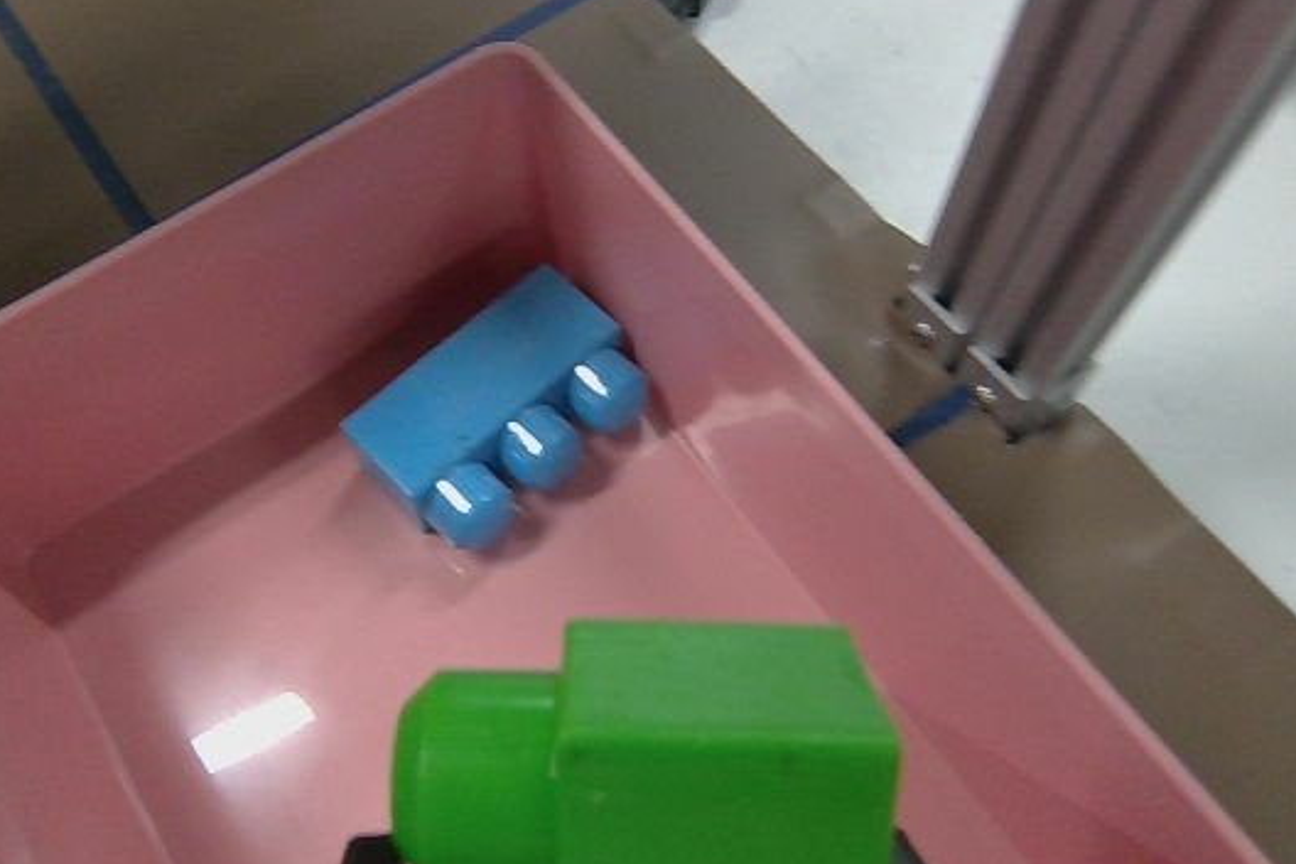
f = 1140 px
the block near (472,423) camera range ... 38.0 cm.
the block near (472,423) longest visible dimension ... 9.5 cm.
the block near (472,423) physical width ... 6.3 cm.
